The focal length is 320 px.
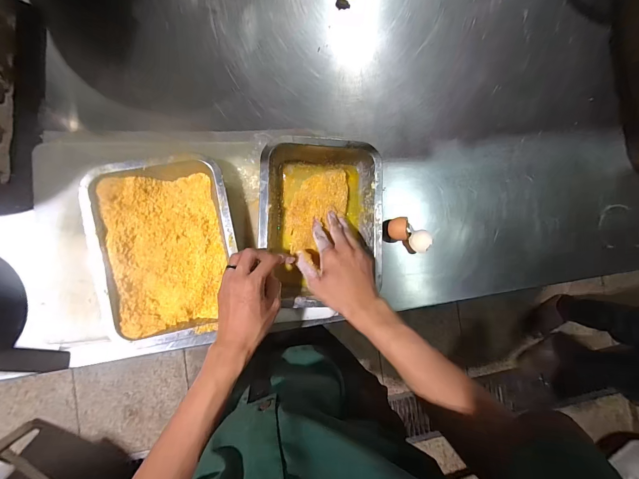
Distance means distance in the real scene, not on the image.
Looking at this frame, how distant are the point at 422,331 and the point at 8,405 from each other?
1658 mm

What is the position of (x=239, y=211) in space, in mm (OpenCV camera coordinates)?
(-131, -45, 517)

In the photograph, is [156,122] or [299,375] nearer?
[299,375]

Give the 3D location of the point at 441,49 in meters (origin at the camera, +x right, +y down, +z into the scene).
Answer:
(0.232, -0.362, 0.601)

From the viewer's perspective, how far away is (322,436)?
0.28m

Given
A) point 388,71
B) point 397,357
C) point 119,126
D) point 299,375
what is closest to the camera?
point 397,357

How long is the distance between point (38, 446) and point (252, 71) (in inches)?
64.01

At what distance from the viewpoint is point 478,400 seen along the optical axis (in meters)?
0.34

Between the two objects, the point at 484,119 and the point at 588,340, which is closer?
the point at 484,119

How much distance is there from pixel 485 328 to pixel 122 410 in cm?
160.5

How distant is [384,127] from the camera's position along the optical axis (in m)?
0.57

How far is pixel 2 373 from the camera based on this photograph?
0.47 metres

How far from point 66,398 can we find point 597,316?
213.4 centimetres

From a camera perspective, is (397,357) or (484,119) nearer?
(397,357)

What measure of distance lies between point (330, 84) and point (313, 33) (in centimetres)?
9.1

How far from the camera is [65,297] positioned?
477 millimetres

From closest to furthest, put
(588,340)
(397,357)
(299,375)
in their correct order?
(397,357) → (299,375) → (588,340)

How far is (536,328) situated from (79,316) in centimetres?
177.2

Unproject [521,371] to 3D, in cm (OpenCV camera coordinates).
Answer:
(97.8, 64.1, 153.4)

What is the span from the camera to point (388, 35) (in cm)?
58.2

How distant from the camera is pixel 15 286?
0.47m

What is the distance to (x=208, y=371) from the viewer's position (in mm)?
379

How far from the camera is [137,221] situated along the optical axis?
1.546ft
